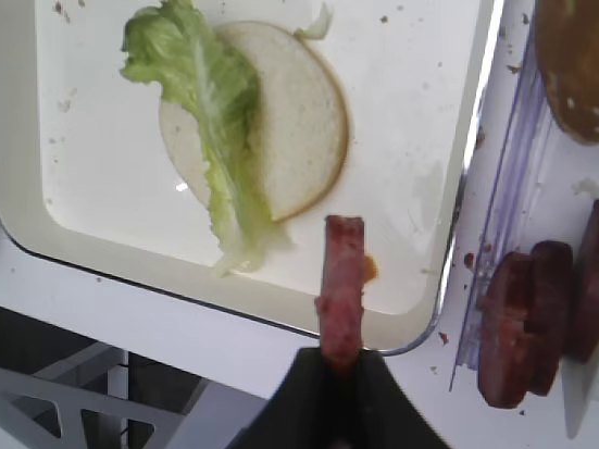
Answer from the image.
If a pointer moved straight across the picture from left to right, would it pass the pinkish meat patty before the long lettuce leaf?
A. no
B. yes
A
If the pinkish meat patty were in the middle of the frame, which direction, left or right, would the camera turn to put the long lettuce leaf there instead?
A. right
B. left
B
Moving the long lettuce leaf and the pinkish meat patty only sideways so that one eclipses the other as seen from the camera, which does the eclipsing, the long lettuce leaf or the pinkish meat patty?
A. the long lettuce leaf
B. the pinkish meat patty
B
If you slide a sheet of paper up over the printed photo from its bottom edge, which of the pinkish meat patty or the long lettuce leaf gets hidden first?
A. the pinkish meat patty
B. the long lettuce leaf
A
